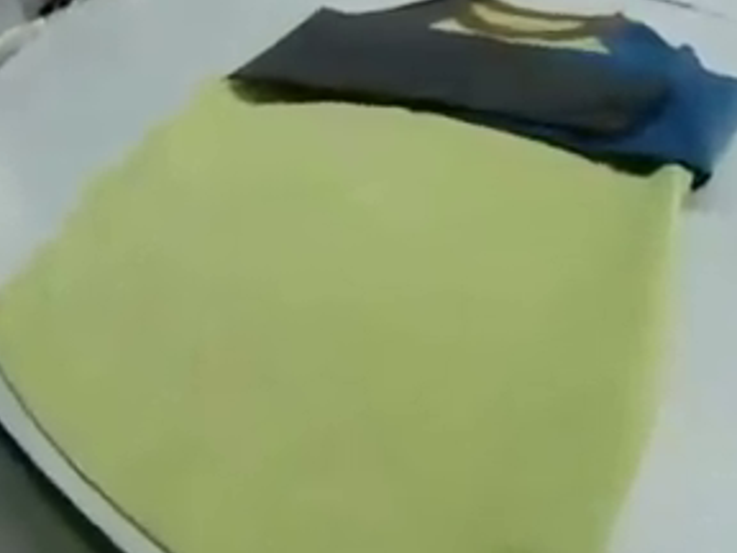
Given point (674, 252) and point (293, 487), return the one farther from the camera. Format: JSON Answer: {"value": "point (674, 252)"}
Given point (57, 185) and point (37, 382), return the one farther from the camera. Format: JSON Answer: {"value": "point (57, 185)"}
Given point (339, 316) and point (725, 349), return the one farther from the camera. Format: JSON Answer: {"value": "point (339, 316)"}
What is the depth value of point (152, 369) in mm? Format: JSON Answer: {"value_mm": 225}
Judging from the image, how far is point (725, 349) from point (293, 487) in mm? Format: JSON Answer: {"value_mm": 165}
